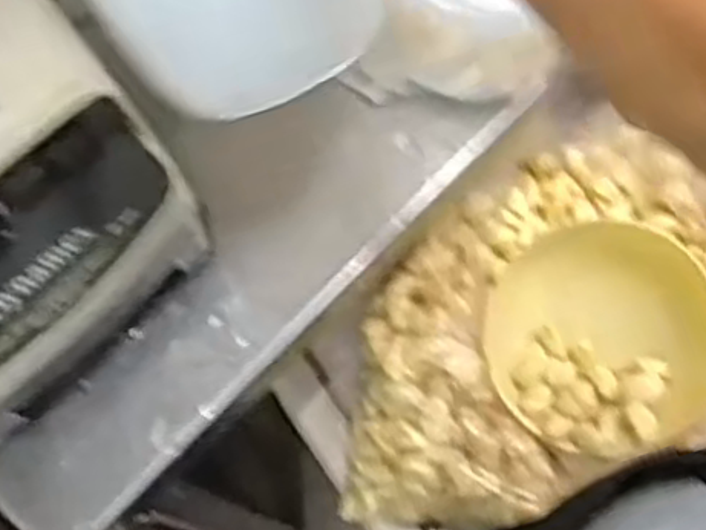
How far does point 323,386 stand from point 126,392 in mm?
225

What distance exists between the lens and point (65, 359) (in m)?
0.523

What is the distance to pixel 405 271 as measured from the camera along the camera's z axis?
2.205ft

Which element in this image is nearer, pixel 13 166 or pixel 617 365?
pixel 13 166

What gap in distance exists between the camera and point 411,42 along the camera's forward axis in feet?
1.945

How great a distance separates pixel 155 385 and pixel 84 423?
4.6 cm

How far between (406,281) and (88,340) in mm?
225

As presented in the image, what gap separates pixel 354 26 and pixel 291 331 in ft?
0.589

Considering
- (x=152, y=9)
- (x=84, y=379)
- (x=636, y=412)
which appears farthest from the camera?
(x=636, y=412)

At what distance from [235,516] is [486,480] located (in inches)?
30.91

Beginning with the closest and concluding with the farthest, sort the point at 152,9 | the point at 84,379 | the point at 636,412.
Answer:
1. the point at 152,9
2. the point at 84,379
3. the point at 636,412

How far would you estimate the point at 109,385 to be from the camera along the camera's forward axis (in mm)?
565

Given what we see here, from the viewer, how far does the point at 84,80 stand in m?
0.455

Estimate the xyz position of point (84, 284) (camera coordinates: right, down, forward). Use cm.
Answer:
(-12.7, 1.0, 49.5)

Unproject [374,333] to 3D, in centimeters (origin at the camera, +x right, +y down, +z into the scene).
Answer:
(1.5, 4.6, 65.6)

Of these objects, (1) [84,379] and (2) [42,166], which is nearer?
(2) [42,166]

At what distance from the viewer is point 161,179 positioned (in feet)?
1.645

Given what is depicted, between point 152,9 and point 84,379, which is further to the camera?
point 84,379

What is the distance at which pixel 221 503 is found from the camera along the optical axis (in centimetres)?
134.7

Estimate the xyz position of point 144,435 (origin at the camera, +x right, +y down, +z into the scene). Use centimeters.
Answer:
(-11.3, 9.5, 55.9)

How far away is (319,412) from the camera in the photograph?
2.480ft

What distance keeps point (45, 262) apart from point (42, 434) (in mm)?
130

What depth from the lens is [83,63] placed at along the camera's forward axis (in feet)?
1.503
